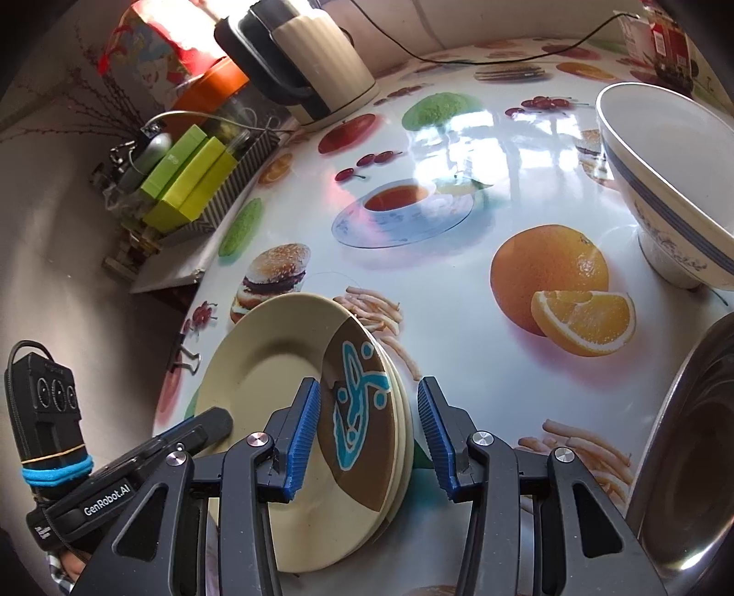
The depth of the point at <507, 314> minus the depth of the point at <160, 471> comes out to 6.8 centimeters.
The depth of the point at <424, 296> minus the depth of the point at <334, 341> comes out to 2.3 centimeters.
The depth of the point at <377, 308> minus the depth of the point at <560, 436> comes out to 7.4 centimeters.
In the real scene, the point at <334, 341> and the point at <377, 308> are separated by 4.3 centimeters, point to point.
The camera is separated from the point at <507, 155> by 16.1 centimeters.
